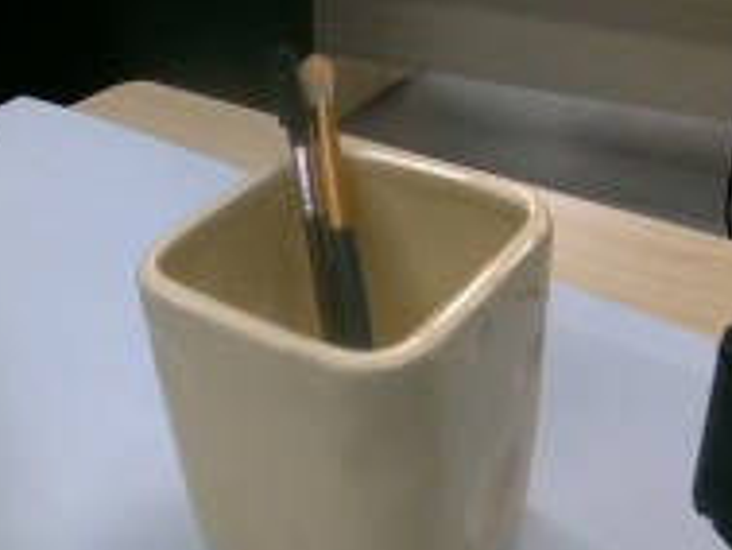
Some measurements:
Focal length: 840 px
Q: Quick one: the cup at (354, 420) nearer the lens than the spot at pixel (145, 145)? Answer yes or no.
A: Yes.
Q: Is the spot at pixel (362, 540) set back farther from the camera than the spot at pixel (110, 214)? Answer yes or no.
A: No.
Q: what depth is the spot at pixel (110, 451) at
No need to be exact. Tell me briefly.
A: About 30 cm from the camera.
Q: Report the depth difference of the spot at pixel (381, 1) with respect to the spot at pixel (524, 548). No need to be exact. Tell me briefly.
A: It's 140 cm deeper.
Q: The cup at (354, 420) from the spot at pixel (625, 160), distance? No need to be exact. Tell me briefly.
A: About 172 cm.
